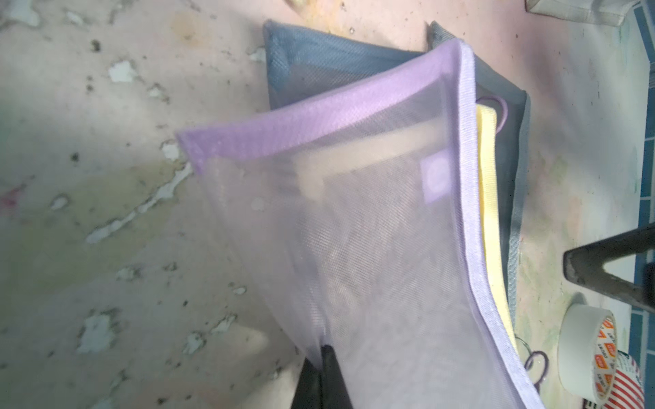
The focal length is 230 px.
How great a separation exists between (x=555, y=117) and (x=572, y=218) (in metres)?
0.11

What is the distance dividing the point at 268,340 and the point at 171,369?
0.113ft

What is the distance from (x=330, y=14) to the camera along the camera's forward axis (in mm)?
107

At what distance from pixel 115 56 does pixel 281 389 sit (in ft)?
0.42

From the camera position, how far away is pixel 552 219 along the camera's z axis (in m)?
0.23

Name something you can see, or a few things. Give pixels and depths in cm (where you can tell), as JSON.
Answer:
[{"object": "yellow pouch", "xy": [489, 174], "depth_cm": 12.9}, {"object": "purple mesh pencil pouch", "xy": [354, 229]}, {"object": "grey pouch", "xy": [319, 64], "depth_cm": 10.3}]

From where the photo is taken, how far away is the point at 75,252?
7.0 cm

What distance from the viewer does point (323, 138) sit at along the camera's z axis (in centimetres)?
10.0

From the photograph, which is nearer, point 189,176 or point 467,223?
point 189,176

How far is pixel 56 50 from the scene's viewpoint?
0.219 feet

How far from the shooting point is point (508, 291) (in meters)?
0.19

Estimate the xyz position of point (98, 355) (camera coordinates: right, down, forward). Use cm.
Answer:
(-7.0, 4.0, 7.2)

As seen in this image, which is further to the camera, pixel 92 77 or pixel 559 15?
pixel 559 15

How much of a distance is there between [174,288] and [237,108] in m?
0.07

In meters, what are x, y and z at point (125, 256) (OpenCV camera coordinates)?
(-0.064, 0.011, 0.075)

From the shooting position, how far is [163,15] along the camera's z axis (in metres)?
0.08

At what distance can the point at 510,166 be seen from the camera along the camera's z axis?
19.0cm

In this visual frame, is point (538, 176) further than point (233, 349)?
Yes
